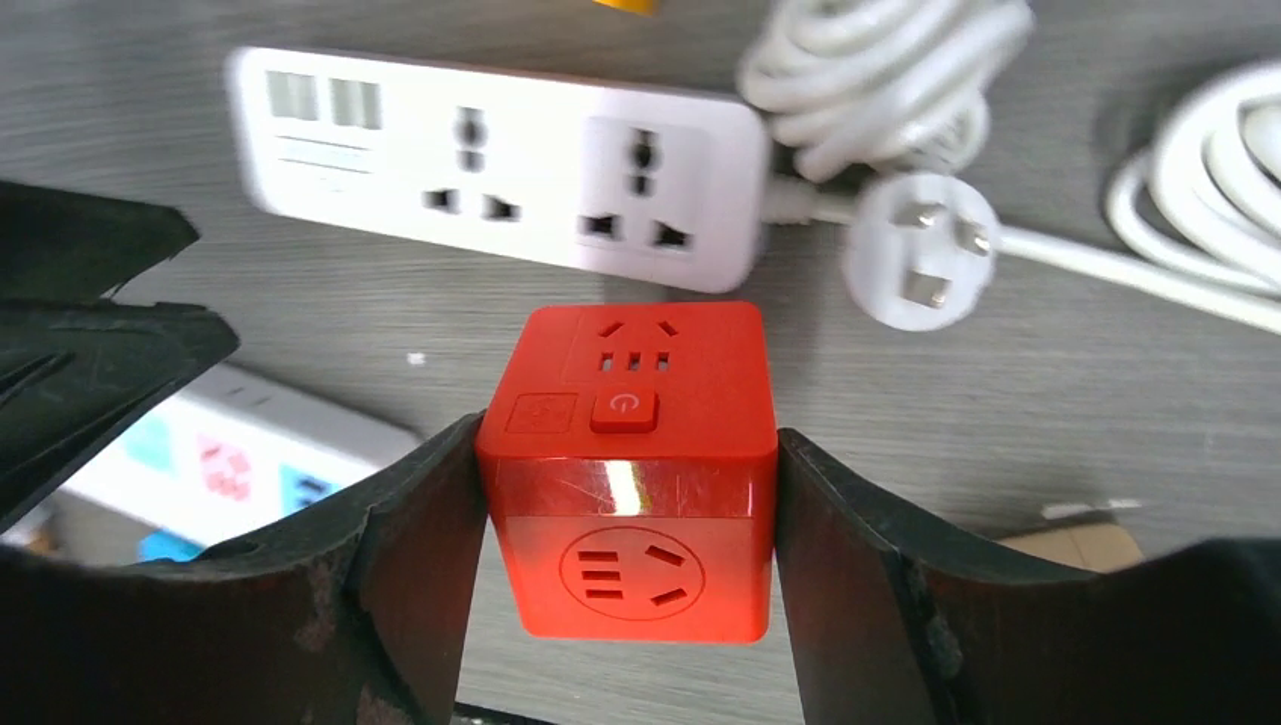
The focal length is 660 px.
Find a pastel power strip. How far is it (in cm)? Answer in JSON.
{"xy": [242, 449], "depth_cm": 25.6}
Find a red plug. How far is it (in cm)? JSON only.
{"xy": [629, 437], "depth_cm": 12.4}
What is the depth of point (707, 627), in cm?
14.0
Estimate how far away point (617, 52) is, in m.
0.19
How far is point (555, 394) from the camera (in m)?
0.14
